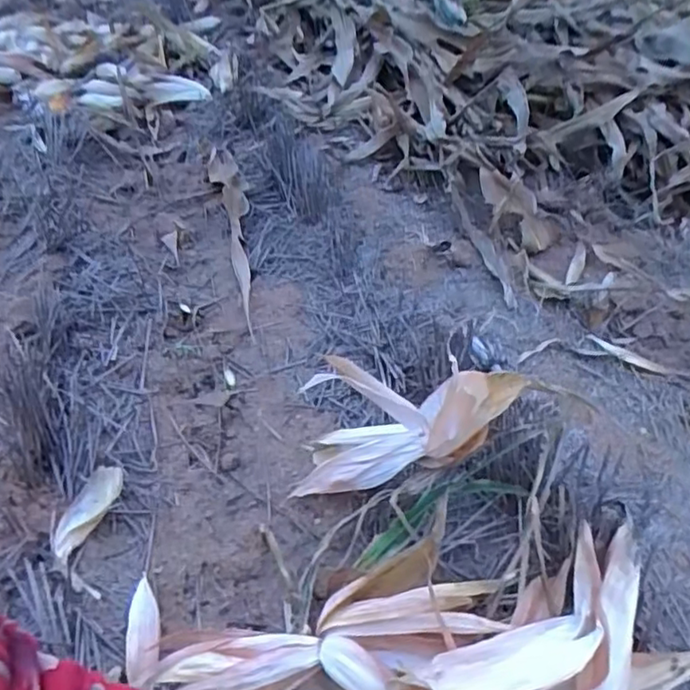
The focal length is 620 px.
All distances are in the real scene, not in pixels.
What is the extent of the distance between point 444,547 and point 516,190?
2.745ft

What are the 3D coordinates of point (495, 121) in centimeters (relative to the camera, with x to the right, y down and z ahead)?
(41.3, -61.1, 170.1)

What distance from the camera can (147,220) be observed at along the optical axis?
1582 millimetres

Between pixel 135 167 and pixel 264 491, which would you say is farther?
pixel 135 167

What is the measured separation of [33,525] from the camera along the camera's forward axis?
2.884 feet

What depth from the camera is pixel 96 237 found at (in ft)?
4.95

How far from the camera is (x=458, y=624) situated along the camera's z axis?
2.376 ft

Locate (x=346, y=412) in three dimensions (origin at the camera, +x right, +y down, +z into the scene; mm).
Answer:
(2, 117, 1077)

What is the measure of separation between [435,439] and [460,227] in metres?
0.81

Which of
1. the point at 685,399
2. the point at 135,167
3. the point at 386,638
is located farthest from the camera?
the point at 135,167

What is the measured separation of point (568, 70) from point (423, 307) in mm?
850

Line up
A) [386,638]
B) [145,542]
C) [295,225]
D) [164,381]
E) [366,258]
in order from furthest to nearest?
1. [295,225]
2. [366,258]
3. [164,381]
4. [145,542]
5. [386,638]

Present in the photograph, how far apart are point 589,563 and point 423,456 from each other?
0.25 m

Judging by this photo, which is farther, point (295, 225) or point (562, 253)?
point (295, 225)

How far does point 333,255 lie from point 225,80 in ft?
3.77

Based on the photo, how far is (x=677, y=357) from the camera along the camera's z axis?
1.10 metres

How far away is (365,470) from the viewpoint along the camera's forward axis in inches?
34.72

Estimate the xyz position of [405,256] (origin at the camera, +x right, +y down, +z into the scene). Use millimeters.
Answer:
(126, -184, 1303)

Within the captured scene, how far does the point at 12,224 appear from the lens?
1530 millimetres

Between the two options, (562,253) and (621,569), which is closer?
(621,569)

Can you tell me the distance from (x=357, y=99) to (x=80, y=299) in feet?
3.32

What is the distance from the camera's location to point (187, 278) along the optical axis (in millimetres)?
1449

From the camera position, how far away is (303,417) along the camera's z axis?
3.512 feet
